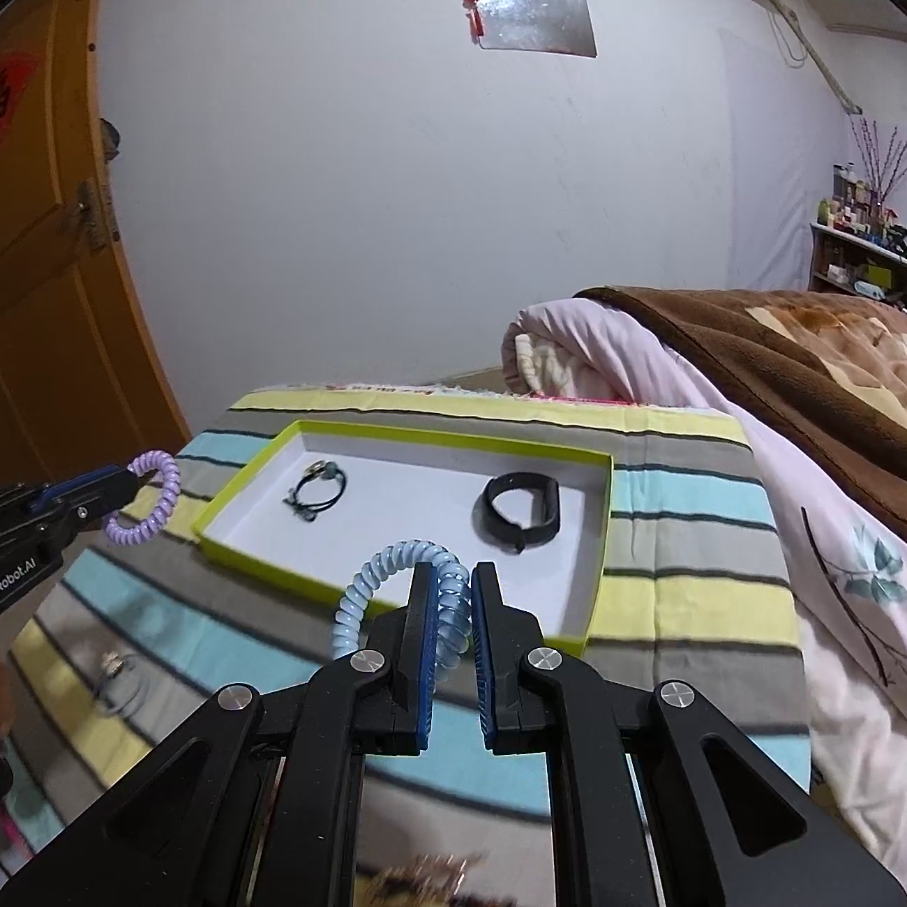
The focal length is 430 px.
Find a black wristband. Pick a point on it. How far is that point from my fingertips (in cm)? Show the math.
Where the fingertips would meet: at (453, 587), depth ≈ 12.9 cm
Black wristband: at (505, 530), depth ≈ 27.5 cm
Forward = object depth - fingertip depth = 27.5 - 12.9 = 14.6 cm
Right of the fingertips ≈ 3.5 cm
Down from the fingertips ≈ 0.3 cm
Distance = √(forward² + right² + down²) = √(14.6² + 3.5² + 0.3²) = 15.0 cm
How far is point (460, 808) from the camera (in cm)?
15.4
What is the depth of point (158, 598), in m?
0.27
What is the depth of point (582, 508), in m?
0.30
